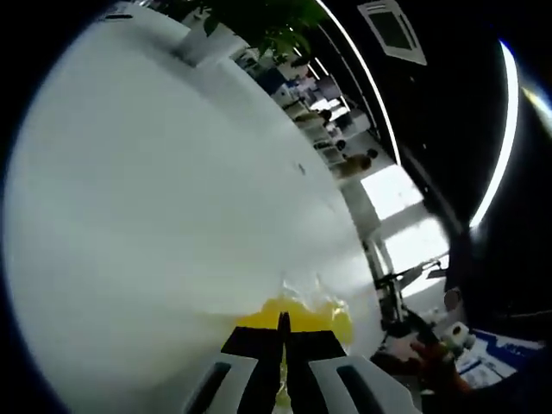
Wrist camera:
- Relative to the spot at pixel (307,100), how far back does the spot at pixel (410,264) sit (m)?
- Approx. 0.966 m
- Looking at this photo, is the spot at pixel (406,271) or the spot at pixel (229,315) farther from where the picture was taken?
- The spot at pixel (406,271)
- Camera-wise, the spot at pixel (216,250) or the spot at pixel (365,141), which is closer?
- The spot at pixel (216,250)
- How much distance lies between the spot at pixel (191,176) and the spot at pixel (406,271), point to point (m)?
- Approx. 1.170 m
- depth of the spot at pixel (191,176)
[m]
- Approx. 0.173 m
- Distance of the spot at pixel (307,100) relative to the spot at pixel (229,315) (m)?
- Approx. 3.515 m
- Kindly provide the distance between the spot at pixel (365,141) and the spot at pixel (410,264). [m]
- Approx. 4.243 m
